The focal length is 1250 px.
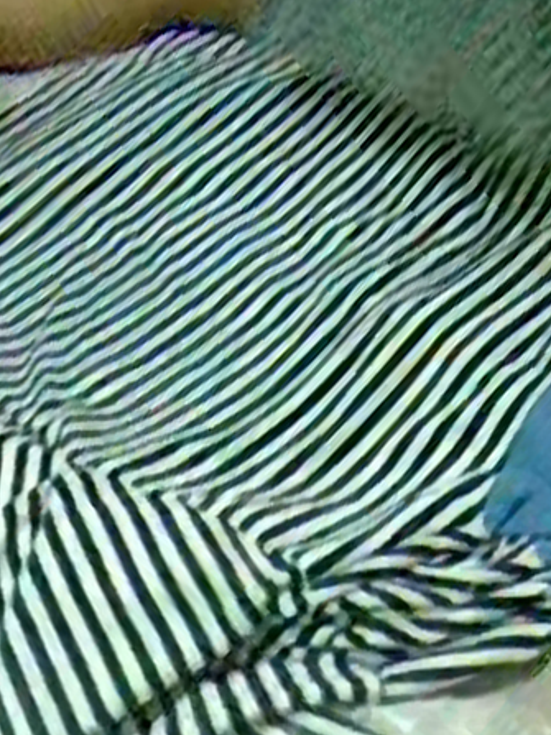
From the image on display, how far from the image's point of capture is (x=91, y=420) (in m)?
0.69

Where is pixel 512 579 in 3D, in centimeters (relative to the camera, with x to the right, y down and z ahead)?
(11.5, 10.2, 61.6)

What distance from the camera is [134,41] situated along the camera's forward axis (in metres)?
0.90

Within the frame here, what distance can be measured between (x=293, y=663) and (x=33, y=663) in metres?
0.12

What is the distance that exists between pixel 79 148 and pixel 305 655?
0.47 m

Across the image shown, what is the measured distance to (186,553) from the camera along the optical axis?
0.61 m

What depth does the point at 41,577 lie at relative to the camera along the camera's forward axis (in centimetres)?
61.8

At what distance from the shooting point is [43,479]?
0.66 m

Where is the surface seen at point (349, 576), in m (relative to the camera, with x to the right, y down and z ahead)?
(0.035, 0.098, 0.604)

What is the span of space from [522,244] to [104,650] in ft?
1.27

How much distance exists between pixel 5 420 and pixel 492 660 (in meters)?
0.30

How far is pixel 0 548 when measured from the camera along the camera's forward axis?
63.3cm

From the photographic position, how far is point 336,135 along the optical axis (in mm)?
880

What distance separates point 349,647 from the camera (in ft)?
1.97

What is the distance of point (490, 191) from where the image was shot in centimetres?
80.6

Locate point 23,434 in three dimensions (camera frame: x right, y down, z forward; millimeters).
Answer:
(-139, 36, 699)
